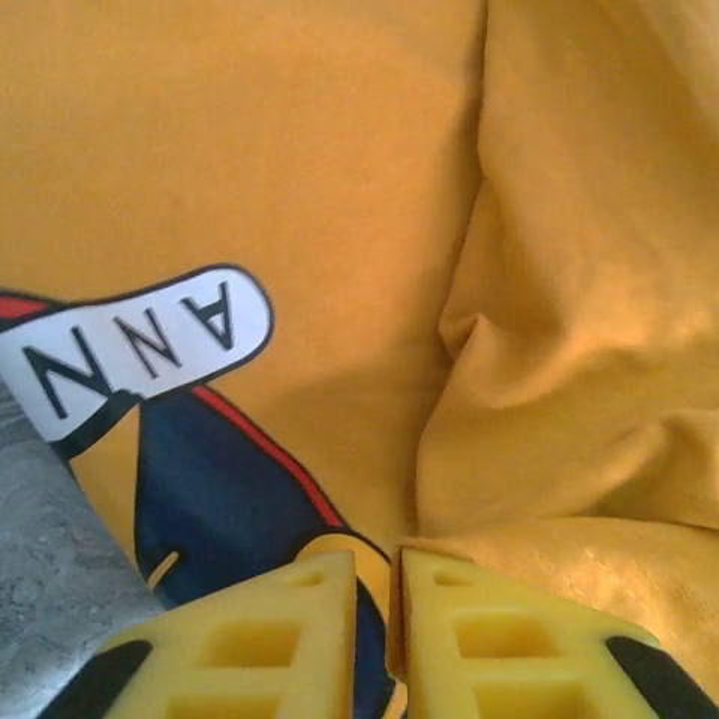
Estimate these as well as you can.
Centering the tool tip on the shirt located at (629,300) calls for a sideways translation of 4.9 centimetres to the right.
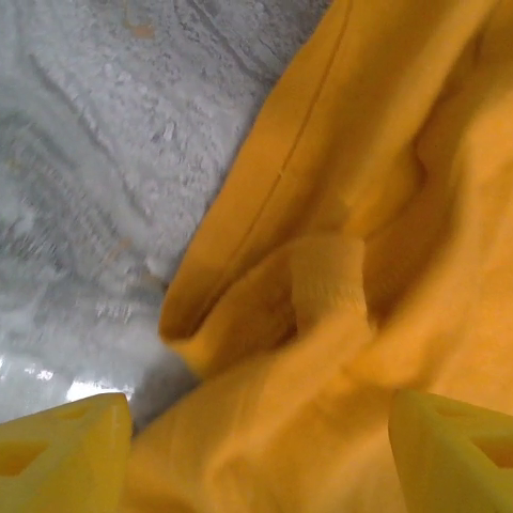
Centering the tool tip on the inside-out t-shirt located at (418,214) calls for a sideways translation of 5.7 centimetres to the right.
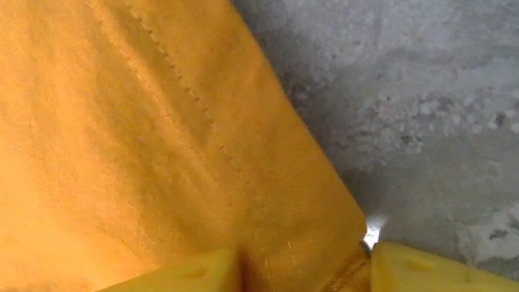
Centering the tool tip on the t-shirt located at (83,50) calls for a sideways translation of 5.0 centimetres to the left.
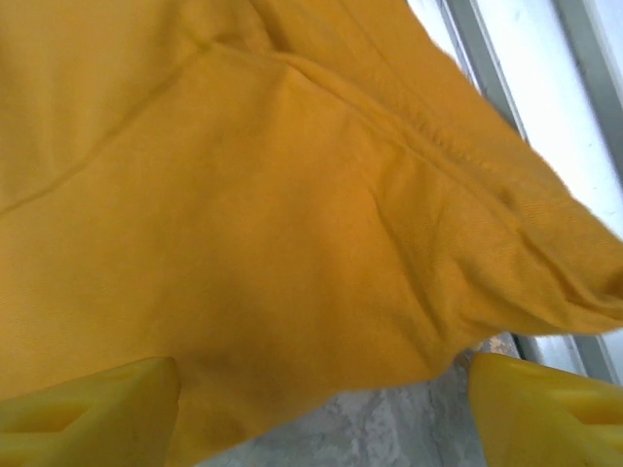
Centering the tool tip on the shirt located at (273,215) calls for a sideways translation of 1.5 centimetres to the left.
